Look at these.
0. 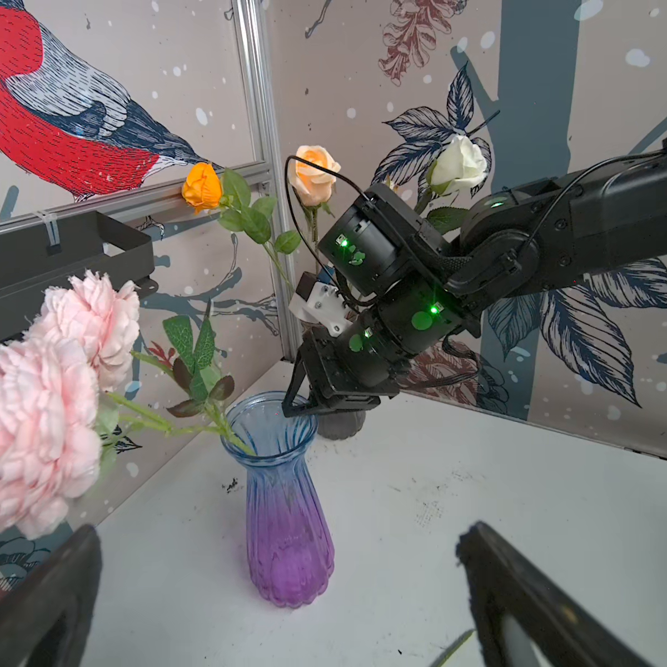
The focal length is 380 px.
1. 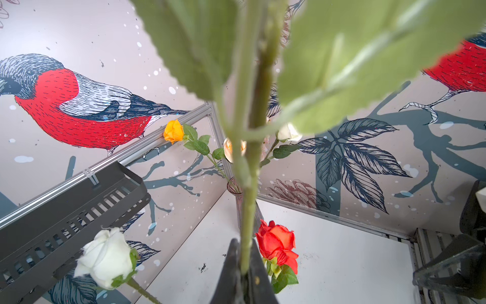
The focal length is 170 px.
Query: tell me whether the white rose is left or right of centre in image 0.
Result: right
